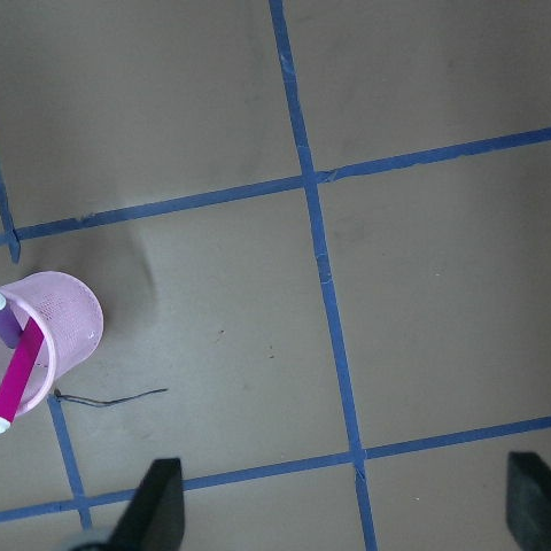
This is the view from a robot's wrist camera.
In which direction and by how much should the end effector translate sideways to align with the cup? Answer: 18.1 centimeters left
